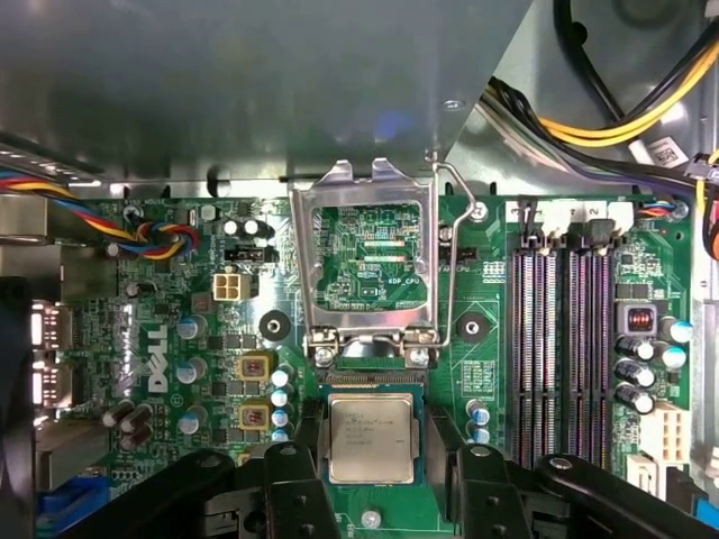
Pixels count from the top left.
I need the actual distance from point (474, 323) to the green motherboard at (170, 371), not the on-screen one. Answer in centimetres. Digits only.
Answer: 11.9
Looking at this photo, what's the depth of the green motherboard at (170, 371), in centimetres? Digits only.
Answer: 17.3
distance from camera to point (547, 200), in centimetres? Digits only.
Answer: 15.6
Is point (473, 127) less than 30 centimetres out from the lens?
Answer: Yes
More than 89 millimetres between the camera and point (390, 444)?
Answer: Yes
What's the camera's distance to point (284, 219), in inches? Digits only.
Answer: 6.7
